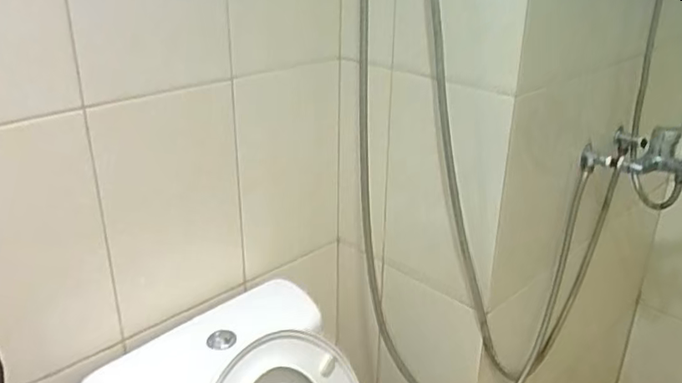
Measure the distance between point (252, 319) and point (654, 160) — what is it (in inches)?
30.63

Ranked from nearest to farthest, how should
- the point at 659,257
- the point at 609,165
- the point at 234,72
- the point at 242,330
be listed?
the point at 234,72 < the point at 242,330 < the point at 609,165 < the point at 659,257

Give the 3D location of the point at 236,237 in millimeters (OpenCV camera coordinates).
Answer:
(-205, 91, 1201)

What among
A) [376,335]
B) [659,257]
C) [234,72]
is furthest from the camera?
[659,257]

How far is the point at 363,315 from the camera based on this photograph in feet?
4.265

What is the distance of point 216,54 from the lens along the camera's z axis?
0.817 m

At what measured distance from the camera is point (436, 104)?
3.267ft

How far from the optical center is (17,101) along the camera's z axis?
3.022 ft

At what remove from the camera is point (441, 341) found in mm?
1186

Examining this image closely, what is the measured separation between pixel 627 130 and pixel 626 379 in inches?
37.57

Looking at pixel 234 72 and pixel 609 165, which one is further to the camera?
pixel 609 165

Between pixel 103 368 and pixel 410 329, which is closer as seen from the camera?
pixel 103 368

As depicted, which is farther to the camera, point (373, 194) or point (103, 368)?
point (373, 194)

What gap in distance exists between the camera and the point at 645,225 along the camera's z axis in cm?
156.5

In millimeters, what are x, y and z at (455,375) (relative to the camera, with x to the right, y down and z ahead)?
(222, 356, 1180)

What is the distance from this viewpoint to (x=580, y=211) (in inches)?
46.28

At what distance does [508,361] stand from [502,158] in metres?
0.430

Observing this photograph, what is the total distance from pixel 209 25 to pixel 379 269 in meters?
0.659

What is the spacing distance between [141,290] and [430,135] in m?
0.641

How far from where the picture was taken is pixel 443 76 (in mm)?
930

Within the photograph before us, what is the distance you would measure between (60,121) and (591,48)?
0.851 m

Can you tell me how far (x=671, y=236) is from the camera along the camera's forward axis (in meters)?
1.603

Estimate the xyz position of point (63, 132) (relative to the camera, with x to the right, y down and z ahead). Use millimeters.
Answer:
(-371, -79, 814)
